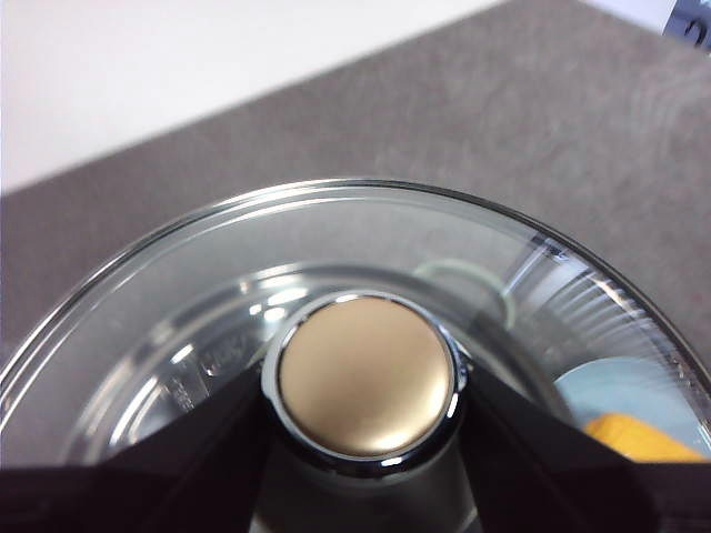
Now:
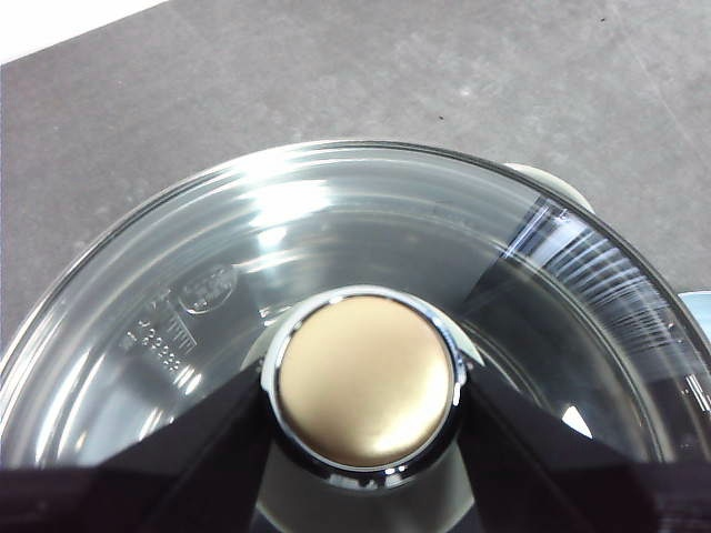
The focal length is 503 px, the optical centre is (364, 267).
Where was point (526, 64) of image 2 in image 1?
[482, 172]
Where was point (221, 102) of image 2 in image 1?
hidden
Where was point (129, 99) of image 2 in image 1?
[157, 201]
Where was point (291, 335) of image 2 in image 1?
moved
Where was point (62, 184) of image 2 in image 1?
hidden
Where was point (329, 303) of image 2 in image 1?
moved
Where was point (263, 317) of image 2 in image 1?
hidden
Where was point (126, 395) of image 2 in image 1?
hidden
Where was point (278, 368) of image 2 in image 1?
moved
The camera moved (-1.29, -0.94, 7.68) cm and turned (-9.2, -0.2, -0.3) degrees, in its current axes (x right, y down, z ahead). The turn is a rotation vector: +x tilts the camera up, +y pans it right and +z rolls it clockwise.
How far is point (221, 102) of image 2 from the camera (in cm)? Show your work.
Same point in image 1: hidden, so can't triangulate
Depth ≈ 42.9 cm
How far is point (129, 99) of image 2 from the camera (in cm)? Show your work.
Same point in image 1: (157, 201)
Lens distortion: small
Without the rotation = (157, 201) rotated by (9.2, 0.2, 0.3) degrees = (152, 115)
Parallax in x = 152 - 129 = 23 px
Pixels from centre = 152 - 364 = -212 px
Depth = (focal length · move right - pixels from centre · move ahead) / parallax = (503 · (-1.29) - (-212) · 7.68) / 23 = (-648.87 - (-1628.16)) / 23 = 979.29 / 23 = 42.6 cm
